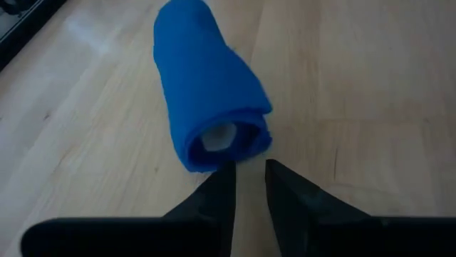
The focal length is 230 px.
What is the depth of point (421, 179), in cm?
9.1
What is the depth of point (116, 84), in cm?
19.4
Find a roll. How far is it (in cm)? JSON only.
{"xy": [217, 103], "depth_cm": 9.5}
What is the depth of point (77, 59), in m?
0.241
